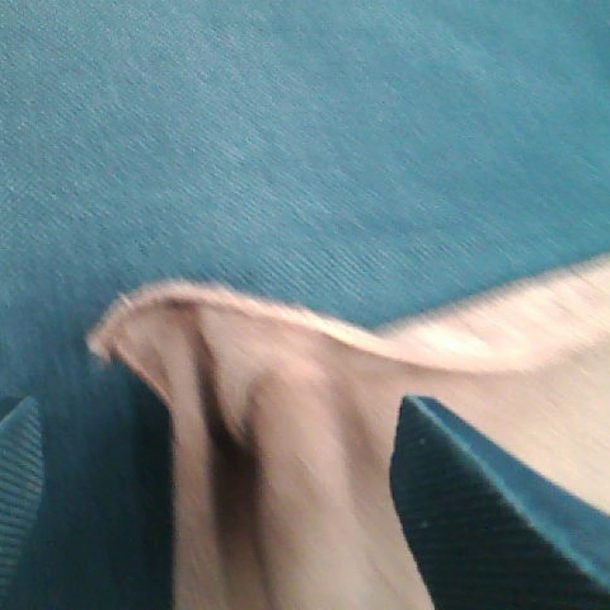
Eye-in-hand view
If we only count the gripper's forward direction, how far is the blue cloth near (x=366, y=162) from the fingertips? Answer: about 9.8 centimetres
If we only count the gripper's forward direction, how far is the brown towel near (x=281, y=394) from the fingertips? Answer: about 2.9 centimetres
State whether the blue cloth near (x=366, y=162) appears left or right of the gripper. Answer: right
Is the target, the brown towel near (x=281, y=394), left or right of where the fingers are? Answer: right
